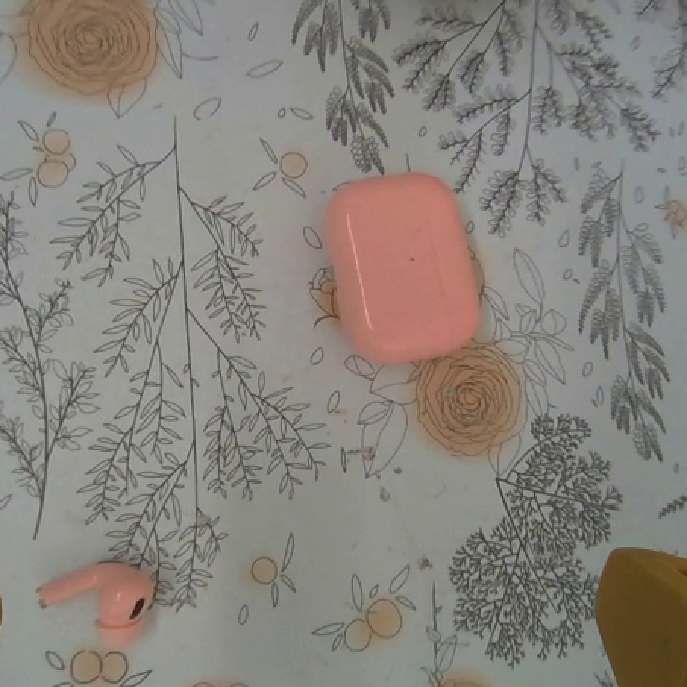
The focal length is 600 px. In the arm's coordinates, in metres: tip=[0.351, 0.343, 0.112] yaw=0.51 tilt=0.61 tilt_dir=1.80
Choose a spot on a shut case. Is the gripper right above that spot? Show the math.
Shut case: pixel (402, 266)
Where the gripper would land: (239, 509)
Error right in the image ≈ 0.047 m
Error up in the image ≈ 0.074 m
Image right, in the arm's axes = (cos(yaw), sin(yaw)) = (cos(0.51), sin(0.51)) = (0.873, 0.488)
Image up, in the arm's axes = (-sin(yaw), cos(yaw)) = (-0.488, 0.873)
Move = error right × image right + error up × image up = 0.047 × (0.873, 0.488) + 0.074 × (-0.488, 0.873) = (0.005, 0.088) m
Goal = tip + move = (0.351, 0.343) + (0.005, 0.088) = (0.356, 0.431) m
Distance to move = √(0.005² + 0.088²) = 0.088 m
Lined up (within 0.02 m)? 0.088 ≥ 0.02, so no
